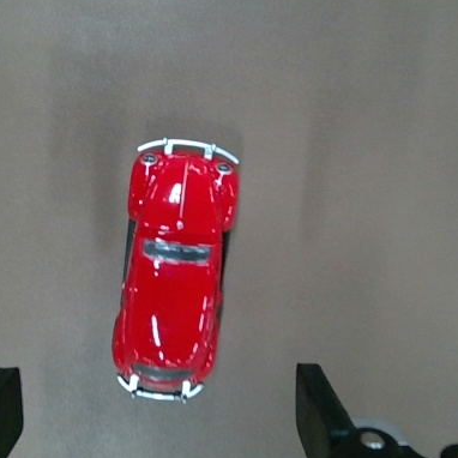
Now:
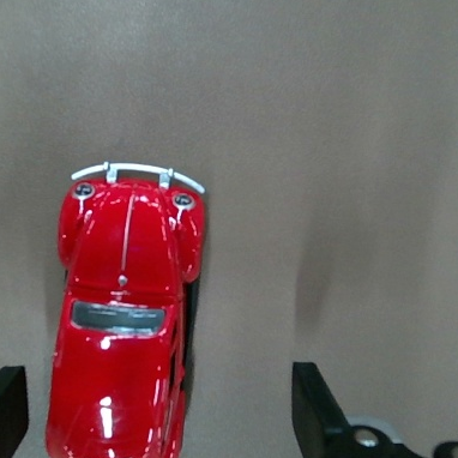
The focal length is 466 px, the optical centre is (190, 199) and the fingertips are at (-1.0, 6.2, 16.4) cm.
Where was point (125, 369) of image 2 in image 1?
[181, 290]
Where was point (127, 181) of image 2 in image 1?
[181, 153]
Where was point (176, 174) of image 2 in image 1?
[217, 149]
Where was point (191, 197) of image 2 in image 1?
[229, 166]
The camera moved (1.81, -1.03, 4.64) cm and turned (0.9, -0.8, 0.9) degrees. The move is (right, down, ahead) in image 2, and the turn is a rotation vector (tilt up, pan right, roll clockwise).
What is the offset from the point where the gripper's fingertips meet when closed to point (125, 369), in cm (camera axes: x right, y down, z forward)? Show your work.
Same point in image 1: (181, 290)
Lens distortion: small
Without the rotation = (181, 290) rotated by (-0.9, 0.8, -0.9) degrees = (189, 298)
Disparity in y = 298 − 369 = -71 px
Pixels from centre = 298 − 199 = 99 px
Depth = (focal length × move down − pixels from centre × move ahead) ÷ disparity = (466 × (-1.03) − 99 × 4.64) ÷ (-71) = (-479.98 − 459.36) ÷ (-71) = -939.34 ÷ (-71) = 13.2 cm
Right of the camera = (x − centre x) × depth ÷ focal length = (125 − 190) × 13.2 ÷ 466 = -1.8 cm
Down from the camera = (y − centre y) × depth ÷ focal length = (369 − 199) × 13.2 ÷ 466 = 4.8 cm
From the fingertips = (right, down, depth) − fingertips = (-1.8, 4.8, 13.2) − (-1.0, 6.2, 16.4) = (-0.8, -1.4, -3.2) cm
Is that point where the fingertips would close? maybe
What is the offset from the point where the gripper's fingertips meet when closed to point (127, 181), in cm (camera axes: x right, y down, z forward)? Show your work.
Same point in image 1: (181, 153)
Lens distortion: small
Without the rotation = (181, 153) rotated by (-0.9, 0.8, -0.9) degrees = (187, 160)
Disparity in x = 187 − 127 = 60 px
Pixels from centre = 187 − 190 = -3 px
Depth = (focal length × move right − pixels from centre × move ahead) ÷ disparity = (466 × 1.81 − (-3) × 4.64) ÷ 60 = (843.46 − (-13.92)) ÷ 60 = 857.38 ÷ 60 = 14.3 cm
Right of the camera = (x − centre x) × depth ÷ focal length = (127 − 190) × 14.3 ÷ 466 = -1.9 cm
Down from the camera = (y − centre y) × depth ÷ focal length = (181 − 199) × 14.3 ÷ 466 = -0.6 cm
From the fingertips = (right, down, depth) − fingertips = (-1.9, -0.6, 14.3) − (-1.0, 6.2, 16.4) = (-0.9, -6.8, -2.1) cm
Is that point where the fingertips would close? no
